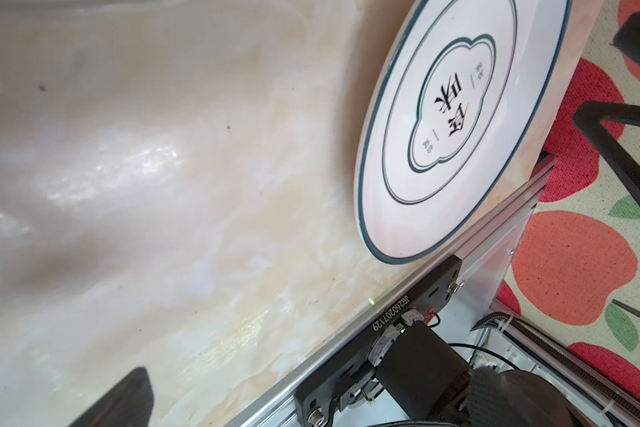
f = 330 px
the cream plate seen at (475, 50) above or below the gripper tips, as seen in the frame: above
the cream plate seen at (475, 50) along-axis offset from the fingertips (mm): 130
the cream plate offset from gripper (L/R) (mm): 91 to the right
